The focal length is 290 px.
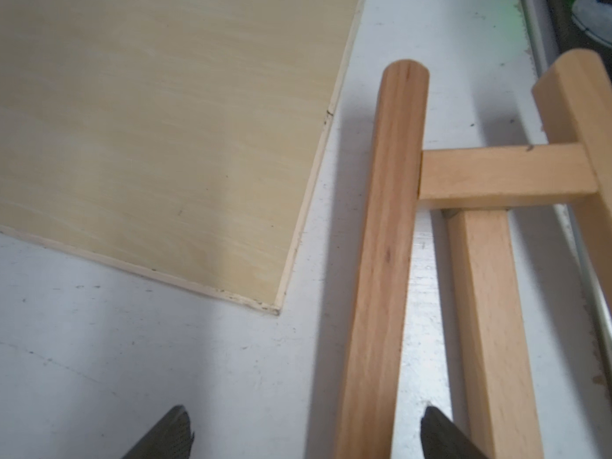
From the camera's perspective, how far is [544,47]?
0.561 ft

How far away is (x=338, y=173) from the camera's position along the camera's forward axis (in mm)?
146

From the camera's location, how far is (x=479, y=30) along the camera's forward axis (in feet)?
0.572

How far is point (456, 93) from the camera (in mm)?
163

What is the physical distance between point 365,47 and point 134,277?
6.44 inches

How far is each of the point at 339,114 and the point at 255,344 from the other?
113 millimetres

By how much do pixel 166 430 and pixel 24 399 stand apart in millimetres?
91

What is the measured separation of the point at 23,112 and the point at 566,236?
27.4 centimetres

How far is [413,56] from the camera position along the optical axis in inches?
6.59

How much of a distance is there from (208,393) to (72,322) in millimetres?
69

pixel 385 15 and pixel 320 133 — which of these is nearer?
pixel 320 133

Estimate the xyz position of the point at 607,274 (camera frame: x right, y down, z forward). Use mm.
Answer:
(107, 15, 116)

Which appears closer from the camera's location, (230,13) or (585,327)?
(585,327)

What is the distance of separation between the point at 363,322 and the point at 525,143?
12.4 cm

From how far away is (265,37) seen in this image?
162 millimetres

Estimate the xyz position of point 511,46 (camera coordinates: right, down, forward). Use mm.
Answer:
(110, -92, 172)

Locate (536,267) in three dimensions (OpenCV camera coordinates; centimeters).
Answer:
(10.0, 1.6, 13.9)

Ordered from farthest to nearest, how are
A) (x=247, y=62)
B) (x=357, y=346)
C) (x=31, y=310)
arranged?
(x=247, y=62), (x=31, y=310), (x=357, y=346)

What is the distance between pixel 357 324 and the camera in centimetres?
10.2

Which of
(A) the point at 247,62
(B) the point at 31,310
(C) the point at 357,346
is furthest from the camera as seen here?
(A) the point at 247,62

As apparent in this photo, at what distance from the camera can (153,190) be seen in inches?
5.39

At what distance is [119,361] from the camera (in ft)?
0.387

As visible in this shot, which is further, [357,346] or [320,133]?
[320,133]
